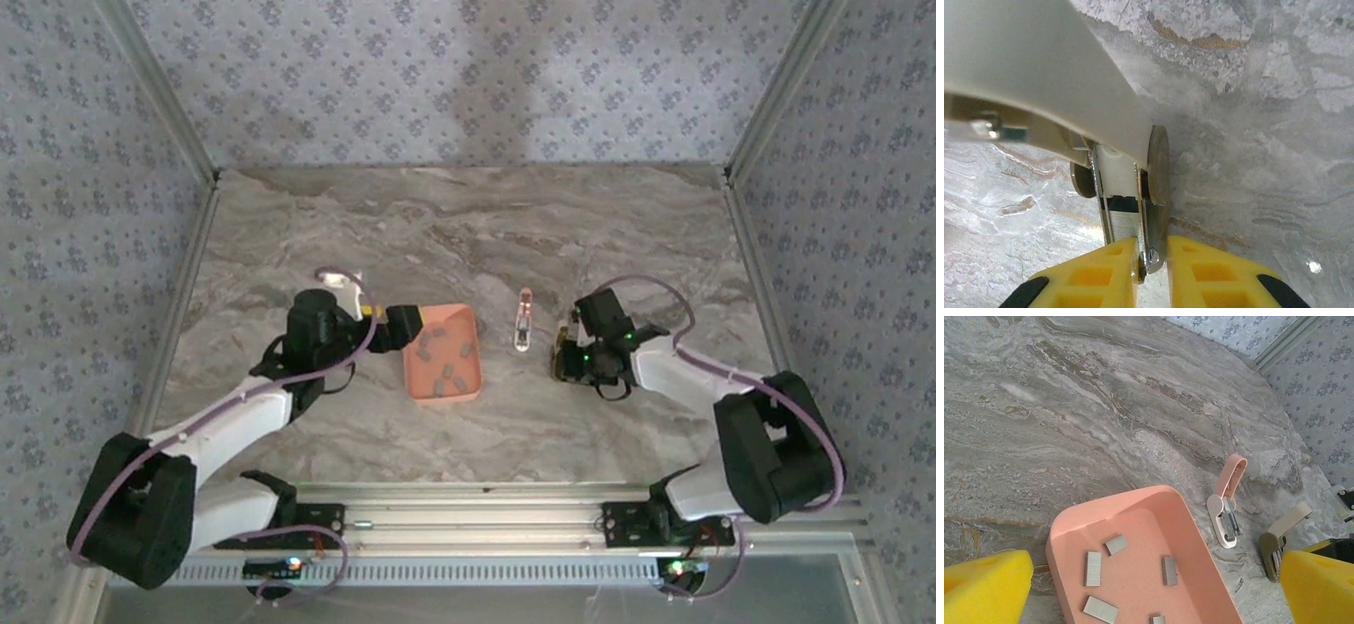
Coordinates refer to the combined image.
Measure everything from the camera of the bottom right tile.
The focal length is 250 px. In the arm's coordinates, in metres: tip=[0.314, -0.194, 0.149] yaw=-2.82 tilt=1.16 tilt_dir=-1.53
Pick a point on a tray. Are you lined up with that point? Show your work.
Tray: pixel (1081, 523)
Spot straight below the gripper: (1065, 604)
Gap right in the image ≈ 0.004 m
Gap up in the image ≈ 0.065 m
Image right, in the arm's axes = (cos(yaw), sin(yaw)) = (cos(-2.82), sin(-2.82)) = (-0.949, -0.316)
Image up, in the arm's axes = (-sin(yaw), cos(yaw)) = (0.316, -0.949)
Move = gap right × image right + gap up × image up = 0.004 × (-0.949, -0.316) + 0.065 × (0.316, -0.949) = (0.017, -0.063) m
Target = tip + move = (0.314, -0.194) + (0.017, -0.063) = (0.331, -0.257) m
Distance to move = √(0.017² + (-0.063)²) = 0.065 m
Lined up (within 0.02 m)? 0.065 ≥ 0.02, so no
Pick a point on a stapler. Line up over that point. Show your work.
Stapler: pixel (1225, 509)
Spot straight below the gripper: (1065, 604)
Gap right in the image ≈ 0.175 m
Gap up in the image ≈ 0.122 m
Image right, in the arm's axes = (cos(yaw), sin(yaw)) = (cos(-2.82), sin(-2.82)) = (-0.949, -0.316)
Image up, in the arm's axes = (-sin(yaw), cos(yaw)) = (0.316, -0.949)
Move = gap right × image right + gap up × image up = 0.175 × (-0.949, -0.316) + 0.122 × (0.316, -0.949) = (-0.128, -0.171) m
Target = tip + move = (0.314, -0.194) + (-0.128, -0.171) = (0.186, -0.365) m
Distance to move = √((-0.128)² + (-0.171)²) = 0.214 m
Lined up before moving (within 0.02 m)? 0.214 ≥ 0.02, so no
